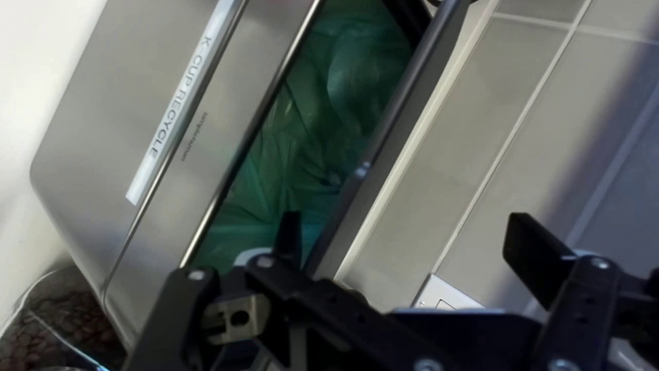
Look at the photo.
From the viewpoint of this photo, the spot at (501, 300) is 39.7 cm away.
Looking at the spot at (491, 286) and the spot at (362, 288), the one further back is the spot at (362, 288).
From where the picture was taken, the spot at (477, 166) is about 44.3 cm away.
